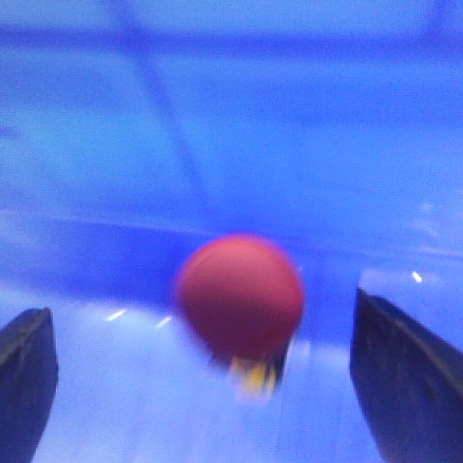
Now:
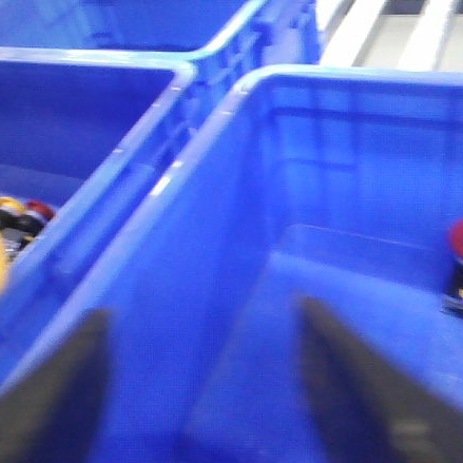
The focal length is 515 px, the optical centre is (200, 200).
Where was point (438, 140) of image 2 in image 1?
[125, 74]
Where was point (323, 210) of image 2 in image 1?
[15, 188]
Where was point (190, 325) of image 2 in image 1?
out of view
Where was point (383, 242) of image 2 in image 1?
[130, 226]
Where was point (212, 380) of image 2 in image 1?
out of view
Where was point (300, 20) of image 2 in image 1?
out of view
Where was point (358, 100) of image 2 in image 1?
out of view
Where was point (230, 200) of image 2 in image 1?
out of view
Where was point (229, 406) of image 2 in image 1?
out of view
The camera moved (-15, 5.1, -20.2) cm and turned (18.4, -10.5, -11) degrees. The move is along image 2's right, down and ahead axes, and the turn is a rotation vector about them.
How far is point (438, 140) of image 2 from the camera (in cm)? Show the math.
Same point in image 1: (125, 74)
Lens distortion: small
With the camera's turn undone = (125, 74) rotated by (-18.4, 10.5, 11) degrees = (230, 239)
Parallax in x = 230 - 438 = -208 px
Pixels from centre = 230 - 200 = 30 px
Depth = (focal length × move right - pixels from centre × move ahead) / parallax = (515 × (-15) - 30 × (-20.2)) / (-208) = (-7725 - (-606)) / (-208) = -7119 / (-208) = 34.2 cm
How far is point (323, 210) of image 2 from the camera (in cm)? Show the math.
Same point in image 1: (15, 188)
Lens distortion: small
With the camera's turn undone = (15, 188) rotated by (-18.4, 10.5, 11) degrees = (101, 327)
Parallax in x = 101 - 323 = -222 px
Pixels from centre = 101 - 200 = -99 px
Depth = (focal length × move right - pixels from centre × move ahead) / parallax = (515 × (-15) - (-99) × (-20.2)) / (-222) = (-7725 - 1999.8) / (-222) = -9724.8 / (-222) = 43.8 cm
